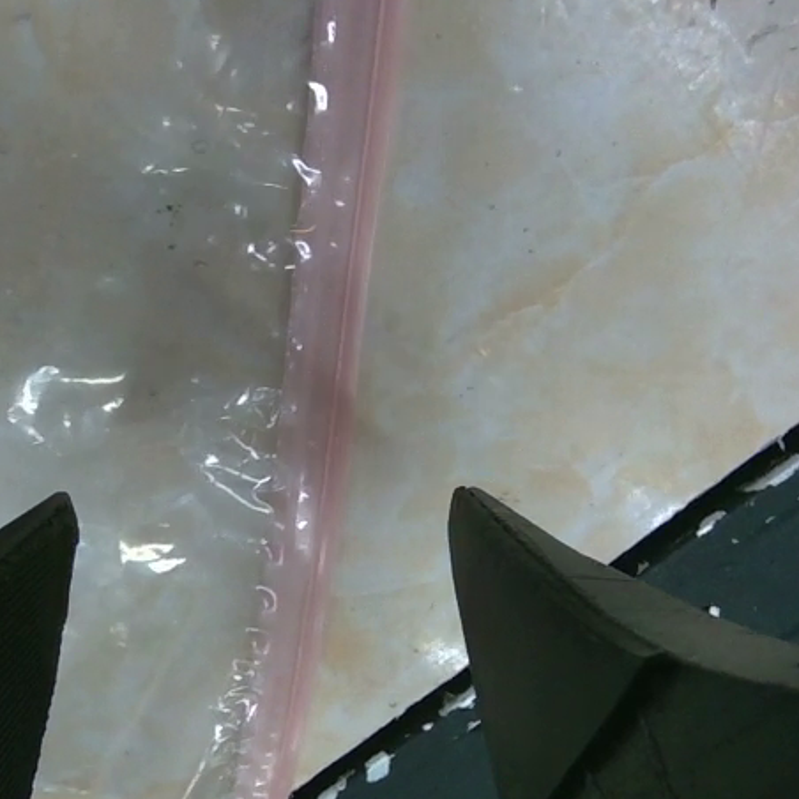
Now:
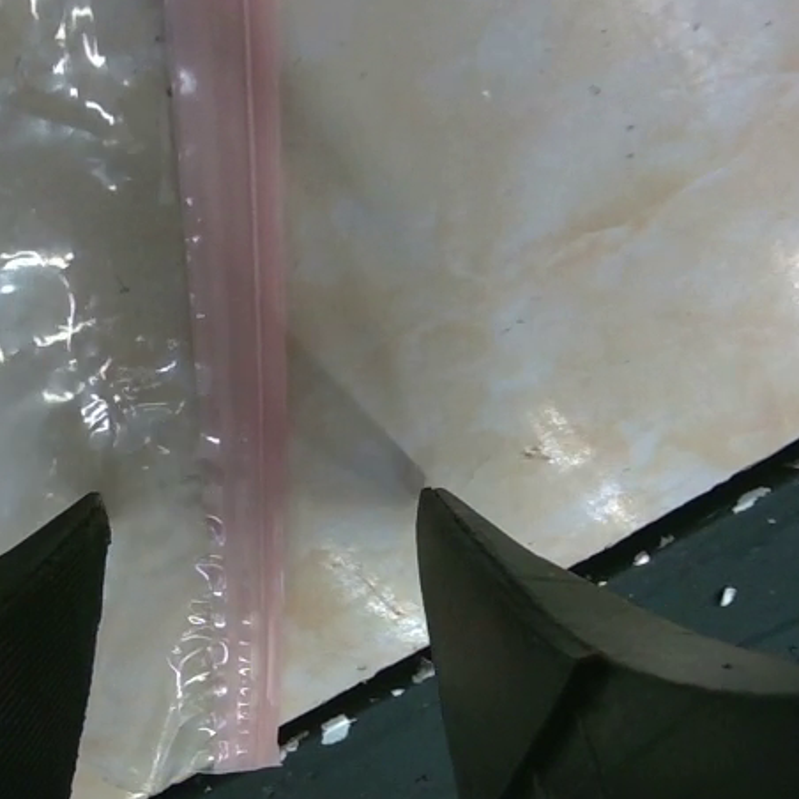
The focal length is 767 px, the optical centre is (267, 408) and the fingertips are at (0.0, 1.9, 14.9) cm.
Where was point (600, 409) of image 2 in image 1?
[555, 454]
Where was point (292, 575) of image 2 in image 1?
[329, 615]
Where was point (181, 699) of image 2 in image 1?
[216, 743]
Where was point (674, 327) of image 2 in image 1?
[602, 380]
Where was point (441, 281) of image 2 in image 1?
[401, 361]
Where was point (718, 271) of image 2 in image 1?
[628, 330]
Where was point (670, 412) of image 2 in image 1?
[618, 451]
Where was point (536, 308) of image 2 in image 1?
[481, 376]
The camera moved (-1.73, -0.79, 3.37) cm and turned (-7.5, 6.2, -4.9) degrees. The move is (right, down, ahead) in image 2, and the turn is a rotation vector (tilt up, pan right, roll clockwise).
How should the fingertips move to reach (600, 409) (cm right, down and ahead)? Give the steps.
In image 1: (555, 454)
Lens distortion: small
Corrected for the turn = (555, 454) rotated by (7.5, -6.2, 4.9) degrees = (463, 374)
Shift in x = 463 - 600 = -137 px
Pixels from centre = 463 - 267 = 196 px
Depth = (focal length * move right - pixels from centre * move ahead) / shift = (767 * (-1.73) - 196 * 3.37) / (-137) = (-1326.91 - 660.52) / (-137) = -1987.43 / (-137) = 14.5 cm
Right of the camera = (x - centre x) * depth / focal length = (600 - 267) * 14.5 / 767 = 6.3 cm
Down from the camera = (y - centre y) * depth / focal length = (409 - 408) * 14.5 / 767 = 0.0 cm
From the fingertips = (right, down, depth) - fingertips = (6.3, 0.0, 14.5) - (0.0, 1.9, 14.9) = (6.3, -1.9, -0.4) cm
If I closed now, would that point be between the fingertips? no
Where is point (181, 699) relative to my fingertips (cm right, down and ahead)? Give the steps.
In image 1: (216, 743)
Lens distortion: small
Corrected for the turn = (216, 743) rotated by (7.5, -6.2, 4.9) degrees = (113, 624)
Shift in y = 624 - 699 = -75 px
Pixels from centre = 624 - 408 = 216 px
Depth = (focal length * move down - pixels from centre * move ahead) / shift = (767 * (-0.79) - 216 * 3.37) / (-75) = (-605.93 - 727.92) / (-75) = -1333.85 / (-75) = 17.8 cm
Right of the camera = (x - centre x) * depth / focal length = (181 - 267) * 17.8 / 767 = -2.0 cm
Down from the camera = (y - centre y) * depth / focal length = (699 - 408) * 17.8 / 767 = 6.8 cm
From the fingertips = (right, down, depth) - fingertips = (-2.0, 6.8, 17.8) - (0.0, 1.9, 14.9) = (-2.0, 4.9, 2.9) cm
If I closed now, would that point be between the fingertips? no
